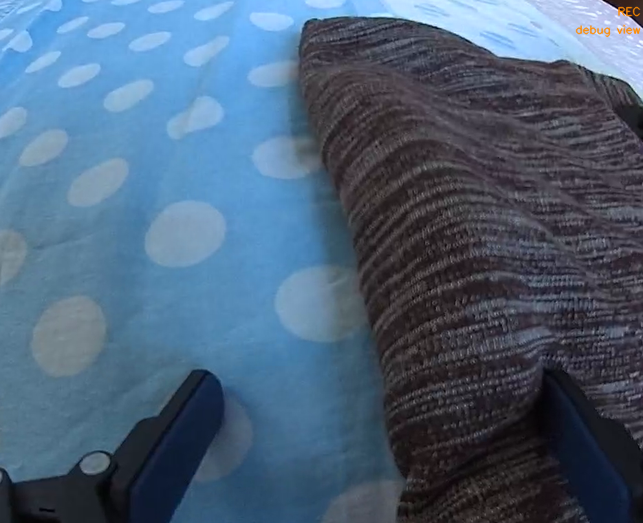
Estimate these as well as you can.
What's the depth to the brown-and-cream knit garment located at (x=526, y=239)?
Estimated at 4.4 inches.
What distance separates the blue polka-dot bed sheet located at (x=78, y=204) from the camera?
Depth: 6.2 inches.
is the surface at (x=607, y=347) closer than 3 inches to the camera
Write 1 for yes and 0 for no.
0
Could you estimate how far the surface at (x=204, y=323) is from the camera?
Roughly 5.1 inches from the viewpoint.
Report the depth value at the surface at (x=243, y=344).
Roughly 4.9 inches.
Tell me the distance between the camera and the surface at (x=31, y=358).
4.5 inches or so.
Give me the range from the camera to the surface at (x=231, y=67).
8.6 inches or so.
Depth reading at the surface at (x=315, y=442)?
Roughly 4.3 inches.
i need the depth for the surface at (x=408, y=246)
4.4 inches or so.
